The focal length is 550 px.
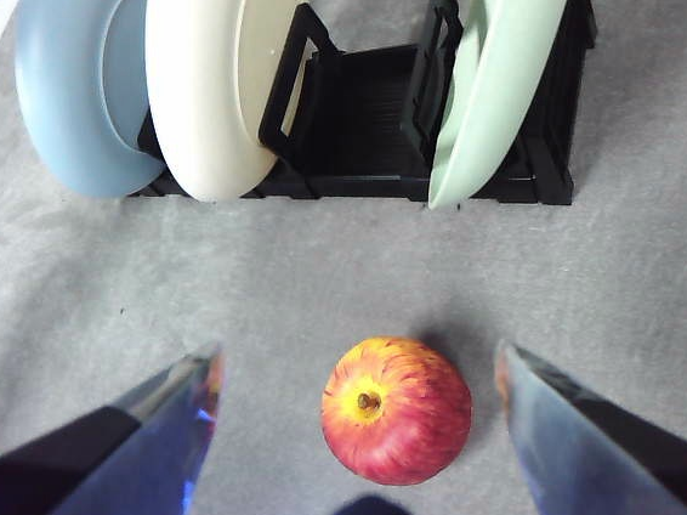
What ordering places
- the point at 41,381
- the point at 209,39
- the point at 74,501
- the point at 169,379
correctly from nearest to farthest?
1. the point at 74,501
2. the point at 169,379
3. the point at 209,39
4. the point at 41,381

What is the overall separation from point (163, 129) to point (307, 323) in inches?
6.26

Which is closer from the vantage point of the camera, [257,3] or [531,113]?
[531,113]

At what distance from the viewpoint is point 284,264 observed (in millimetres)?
400

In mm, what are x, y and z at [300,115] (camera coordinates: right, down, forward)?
(-32, -104, 403)

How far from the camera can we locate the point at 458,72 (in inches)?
14.08

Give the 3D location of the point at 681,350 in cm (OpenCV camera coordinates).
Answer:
(16.1, 4.4, 25.7)

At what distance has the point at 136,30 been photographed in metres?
0.396

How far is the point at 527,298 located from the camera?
11.92 inches

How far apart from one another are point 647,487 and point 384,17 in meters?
0.425

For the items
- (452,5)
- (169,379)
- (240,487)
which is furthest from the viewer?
(240,487)

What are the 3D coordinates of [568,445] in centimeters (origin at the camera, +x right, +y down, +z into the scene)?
(4.0, 3.3, 9.7)

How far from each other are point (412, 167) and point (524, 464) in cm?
25.4

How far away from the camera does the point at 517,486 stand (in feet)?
0.903

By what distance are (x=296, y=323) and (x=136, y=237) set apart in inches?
8.03

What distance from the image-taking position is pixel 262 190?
42.3 centimetres

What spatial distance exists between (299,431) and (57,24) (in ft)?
0.973

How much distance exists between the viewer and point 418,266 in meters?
0.344

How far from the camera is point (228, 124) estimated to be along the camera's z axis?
304 millimetres

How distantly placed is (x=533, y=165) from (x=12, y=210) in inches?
22.83

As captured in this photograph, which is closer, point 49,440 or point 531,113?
point 49,440

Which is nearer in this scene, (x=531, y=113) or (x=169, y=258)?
(x=531, y=113)

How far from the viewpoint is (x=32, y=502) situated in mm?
66
